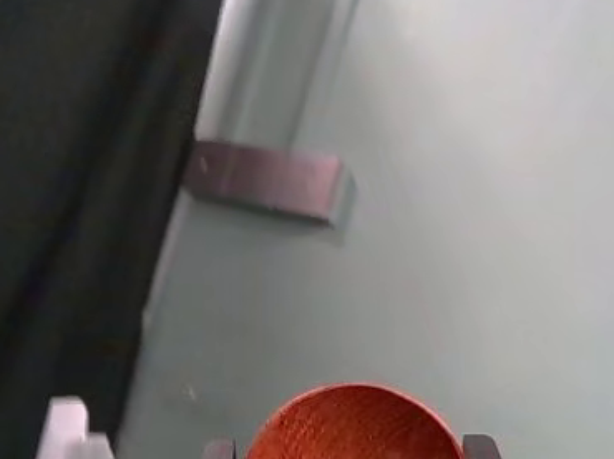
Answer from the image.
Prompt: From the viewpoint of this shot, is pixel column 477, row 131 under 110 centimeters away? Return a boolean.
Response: true

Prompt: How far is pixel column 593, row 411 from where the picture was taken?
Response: about 72.4 centimeters

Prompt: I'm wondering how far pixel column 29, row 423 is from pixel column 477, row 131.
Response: about 74.9 centimeters

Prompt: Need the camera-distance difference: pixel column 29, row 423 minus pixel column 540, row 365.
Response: about 18.3 centimeters

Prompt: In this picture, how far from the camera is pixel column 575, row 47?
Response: about 80.3 centimeters

